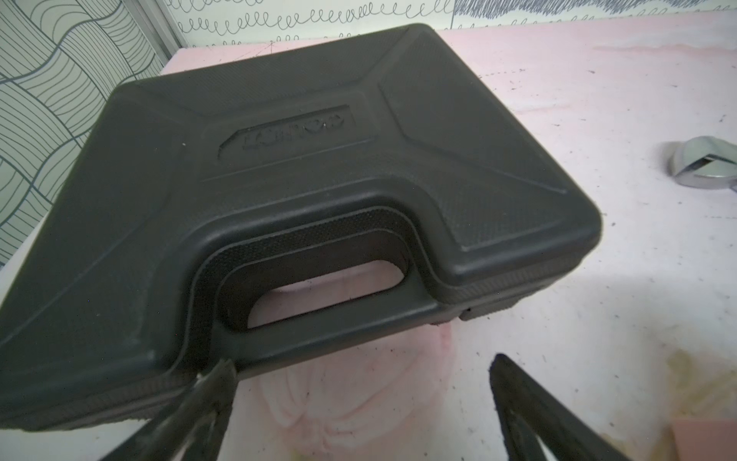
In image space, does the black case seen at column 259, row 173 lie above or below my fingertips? Above
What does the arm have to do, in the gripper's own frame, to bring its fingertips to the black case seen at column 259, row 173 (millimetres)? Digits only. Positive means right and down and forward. (-47, -54, 53)
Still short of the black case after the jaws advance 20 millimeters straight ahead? Yep
